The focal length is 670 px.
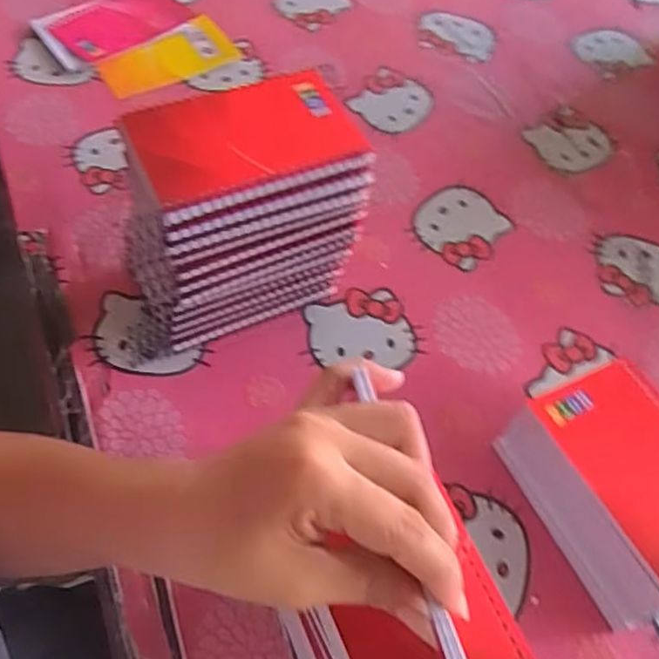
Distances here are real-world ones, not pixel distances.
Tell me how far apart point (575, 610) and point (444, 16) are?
1.912 ft

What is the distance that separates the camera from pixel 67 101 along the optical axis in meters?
0.593

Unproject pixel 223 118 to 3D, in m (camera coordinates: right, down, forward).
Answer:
(-0.065, -0.127, 0.403)

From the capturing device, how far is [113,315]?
481mm

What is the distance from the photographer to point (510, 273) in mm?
545

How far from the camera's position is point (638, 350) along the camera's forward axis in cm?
52.1

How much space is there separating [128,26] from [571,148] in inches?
17.27

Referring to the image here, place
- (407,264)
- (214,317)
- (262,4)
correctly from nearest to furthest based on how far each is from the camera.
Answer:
(214,317) < (407,264) < (262,4)

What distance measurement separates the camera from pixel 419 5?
744mm

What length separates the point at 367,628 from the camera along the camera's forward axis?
302 millimetres

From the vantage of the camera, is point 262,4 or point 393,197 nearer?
point 393,197

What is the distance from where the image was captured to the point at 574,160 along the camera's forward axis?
2.047 feet

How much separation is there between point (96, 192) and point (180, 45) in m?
0.200

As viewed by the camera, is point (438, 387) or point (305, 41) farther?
point (305, 41)

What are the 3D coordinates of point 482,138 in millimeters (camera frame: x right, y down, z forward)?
(138, -174, 625)

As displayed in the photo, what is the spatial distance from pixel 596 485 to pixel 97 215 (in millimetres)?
403

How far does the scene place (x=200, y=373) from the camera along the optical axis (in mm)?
465

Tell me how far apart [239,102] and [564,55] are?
1.448 feet

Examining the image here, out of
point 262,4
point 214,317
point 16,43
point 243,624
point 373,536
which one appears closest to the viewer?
point 373,536

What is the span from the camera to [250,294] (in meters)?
0.450

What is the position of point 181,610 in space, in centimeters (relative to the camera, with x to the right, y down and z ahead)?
(-8.6, 16.3, 37.6)

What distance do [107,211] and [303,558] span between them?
0.378 m

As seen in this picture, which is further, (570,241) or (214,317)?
(570,241)
